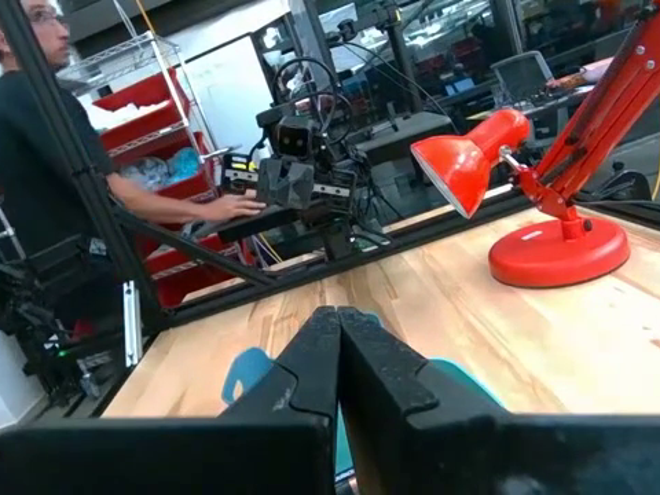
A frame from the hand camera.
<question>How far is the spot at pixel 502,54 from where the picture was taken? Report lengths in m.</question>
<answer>The spot at pixel 502,54 sits about 3.324 meters away.</answer>
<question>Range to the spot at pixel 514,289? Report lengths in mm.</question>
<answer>Estimated at 527 millimeters.</answer>
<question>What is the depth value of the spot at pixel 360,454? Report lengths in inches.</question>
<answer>It's roughly 3.2 inches from the lens.</answer>
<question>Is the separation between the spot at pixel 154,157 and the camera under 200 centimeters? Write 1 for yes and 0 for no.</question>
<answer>0</answer>
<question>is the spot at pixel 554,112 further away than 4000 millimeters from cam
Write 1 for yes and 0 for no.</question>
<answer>0</answer>
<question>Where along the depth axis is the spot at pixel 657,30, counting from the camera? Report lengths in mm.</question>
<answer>Roughly 352 millimeters.</answer>
